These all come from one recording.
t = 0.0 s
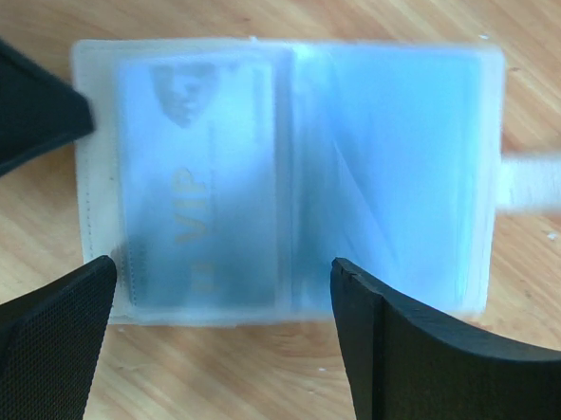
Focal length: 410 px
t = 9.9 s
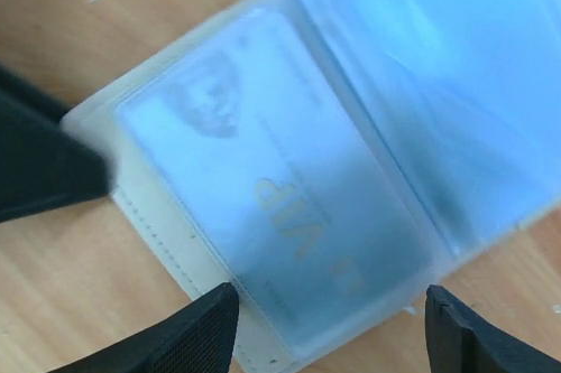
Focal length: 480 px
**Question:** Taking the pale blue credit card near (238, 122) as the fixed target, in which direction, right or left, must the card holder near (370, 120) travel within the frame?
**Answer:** Left.

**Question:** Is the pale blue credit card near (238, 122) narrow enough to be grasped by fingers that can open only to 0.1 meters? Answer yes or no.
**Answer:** Yes.

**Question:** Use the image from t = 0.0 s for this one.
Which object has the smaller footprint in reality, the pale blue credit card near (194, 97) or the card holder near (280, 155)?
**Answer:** The pale blue credit card.

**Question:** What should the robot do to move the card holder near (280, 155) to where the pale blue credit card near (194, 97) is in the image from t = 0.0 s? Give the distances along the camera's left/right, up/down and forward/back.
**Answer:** Left: 0.031 meters, up: 0.020 meters and back: 0.004 meters.

